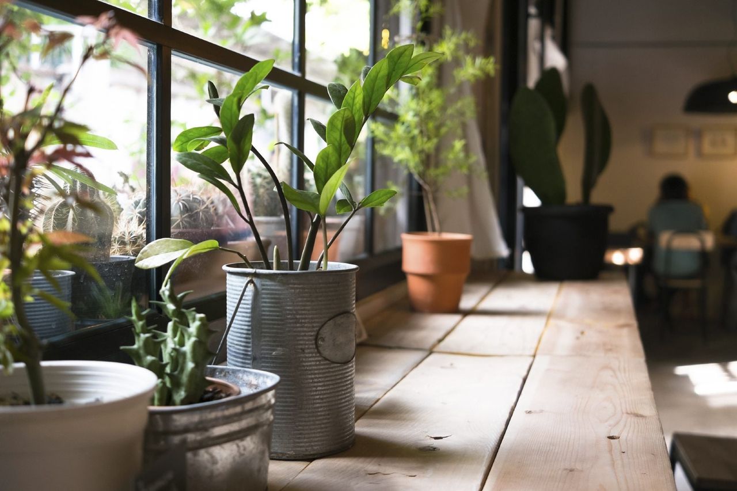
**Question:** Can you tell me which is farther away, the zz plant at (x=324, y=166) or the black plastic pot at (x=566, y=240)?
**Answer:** That's the black plastic pot.

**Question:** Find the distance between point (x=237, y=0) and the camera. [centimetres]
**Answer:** Point (x=237, y=0) sits about 163.5 centimetres away.

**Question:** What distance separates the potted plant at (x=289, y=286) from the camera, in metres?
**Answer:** The depth is 1.211 metres.

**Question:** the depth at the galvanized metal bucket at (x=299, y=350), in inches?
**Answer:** It's about 48.1 inches away.

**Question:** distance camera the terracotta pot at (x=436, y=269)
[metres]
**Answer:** Close to 2.174 metres.

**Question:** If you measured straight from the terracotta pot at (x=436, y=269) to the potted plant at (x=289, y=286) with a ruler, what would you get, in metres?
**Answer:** Straight line: 0.987 metres.

